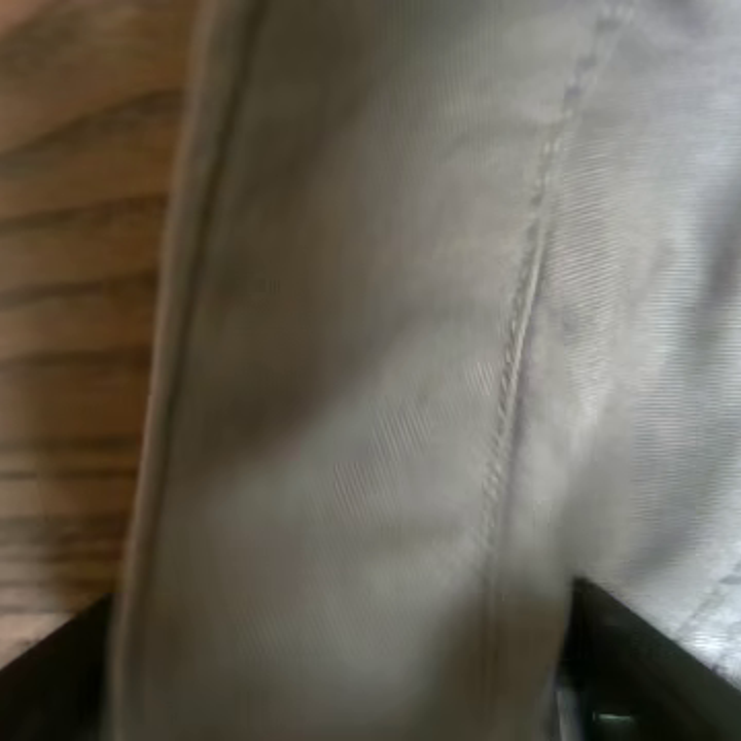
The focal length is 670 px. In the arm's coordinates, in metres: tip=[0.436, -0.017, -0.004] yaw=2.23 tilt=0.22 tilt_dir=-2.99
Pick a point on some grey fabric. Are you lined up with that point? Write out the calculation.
Grey fabric: pixel (593, 264)
Spot straight below the gripper: (362, 609)
Error right in the image ≈ 0.029 m
Error up in the image ≈ 0.049 m
Image right, in the arm's axes = (cos(yaw), sin(yaw)) = (cos(2.23), sin(2.23)) = (-0.612, 0.790)
Image up, in the arm's axes = (-sin(yaw), cos(yaw)) = (-0.790, -0.612)
Move = error right × image right + error up × image up = 0.029 × (-0.612, 0.790) + 0.049 × (-0.790, -0.612) = (-0.056, -0.007) m
New position = tip + move = (0.436, -0.017) + (-0.056, -0.007) = (0.380, -0.024) m
Length of the move = √((-0.056)² + (-0.007)²) = 0.056 m
Lined up (within 0.02 m)? 0.056 ≥ 0.02, so no
